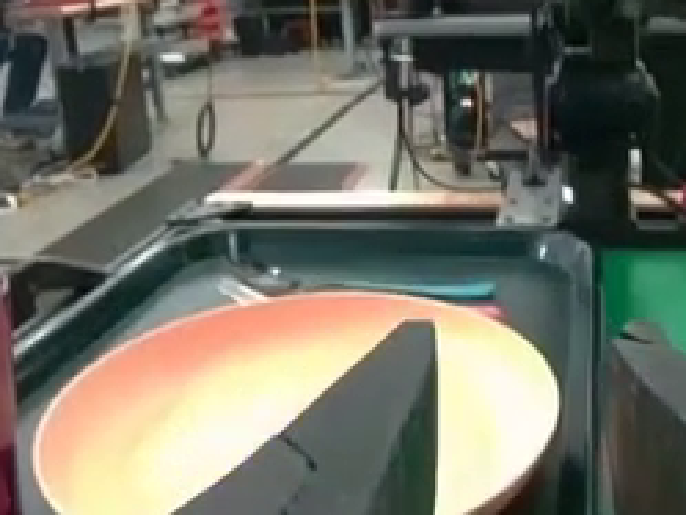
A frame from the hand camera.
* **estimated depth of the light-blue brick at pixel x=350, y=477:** not found
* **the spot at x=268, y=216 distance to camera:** 89 cm
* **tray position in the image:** x=555, y=296
